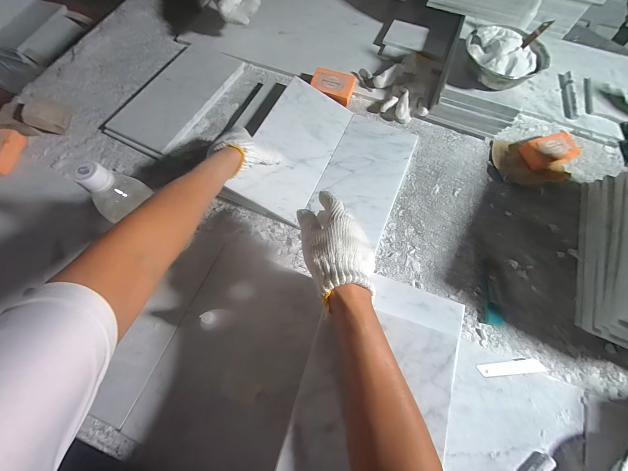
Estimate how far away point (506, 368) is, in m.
0.404
